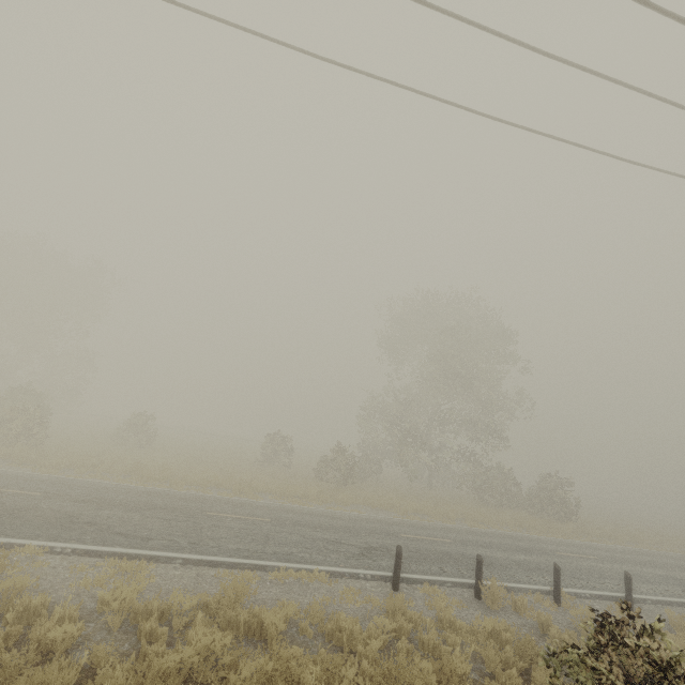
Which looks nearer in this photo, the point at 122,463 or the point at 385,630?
the point at 385,630

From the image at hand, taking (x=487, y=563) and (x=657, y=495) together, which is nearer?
(x=487, y=563)

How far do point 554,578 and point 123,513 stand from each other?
13.1 m

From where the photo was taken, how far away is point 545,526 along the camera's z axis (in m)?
21.0

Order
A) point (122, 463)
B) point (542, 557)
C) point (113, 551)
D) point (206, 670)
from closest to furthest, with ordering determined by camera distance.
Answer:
1. point (206, 670)
2. point (113, 551)
3. point (542, 557)
4. point (122, 463)

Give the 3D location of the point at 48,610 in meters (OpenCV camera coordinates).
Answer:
(-5.04, 4.60, 5.87)

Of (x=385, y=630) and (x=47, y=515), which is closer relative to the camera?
(x=385, y=630)

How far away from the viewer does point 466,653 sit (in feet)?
21.6

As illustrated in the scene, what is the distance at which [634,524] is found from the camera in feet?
101

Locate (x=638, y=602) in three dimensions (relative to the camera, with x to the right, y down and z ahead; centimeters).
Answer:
(965, 847, 1117)

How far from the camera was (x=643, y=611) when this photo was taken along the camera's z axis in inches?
417

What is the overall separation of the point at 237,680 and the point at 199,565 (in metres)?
4.35

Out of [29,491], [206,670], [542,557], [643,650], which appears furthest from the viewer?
[542,557]

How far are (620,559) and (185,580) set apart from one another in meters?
19.0

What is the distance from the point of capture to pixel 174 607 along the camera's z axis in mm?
5961

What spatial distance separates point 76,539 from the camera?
8375 millimetres

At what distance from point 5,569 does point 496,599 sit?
11045mm

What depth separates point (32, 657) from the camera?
4688 mm

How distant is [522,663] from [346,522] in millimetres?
8231

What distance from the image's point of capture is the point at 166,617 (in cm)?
603

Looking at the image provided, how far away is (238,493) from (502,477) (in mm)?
21133

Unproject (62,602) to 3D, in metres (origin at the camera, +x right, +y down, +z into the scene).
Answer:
(-5.04, 4.67, 6.17)
